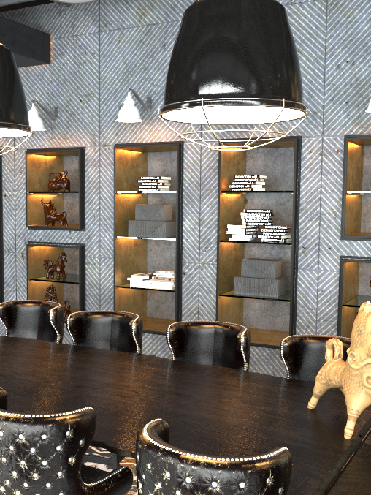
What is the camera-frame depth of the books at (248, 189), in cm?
587.7
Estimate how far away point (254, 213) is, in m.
5.843
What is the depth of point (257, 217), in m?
5.864
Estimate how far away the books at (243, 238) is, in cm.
591.6
